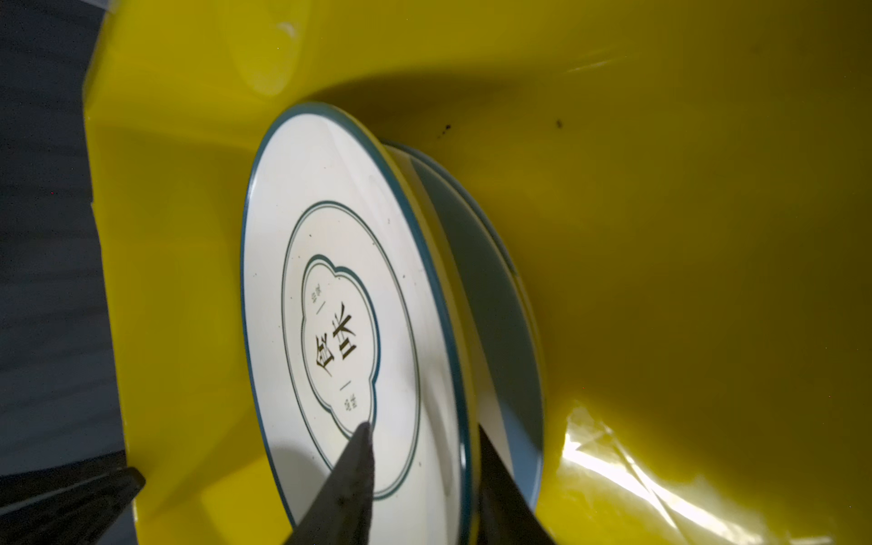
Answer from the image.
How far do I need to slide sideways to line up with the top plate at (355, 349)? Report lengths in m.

Left: 0.029 m

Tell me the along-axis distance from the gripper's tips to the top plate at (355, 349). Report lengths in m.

About 0.051 m

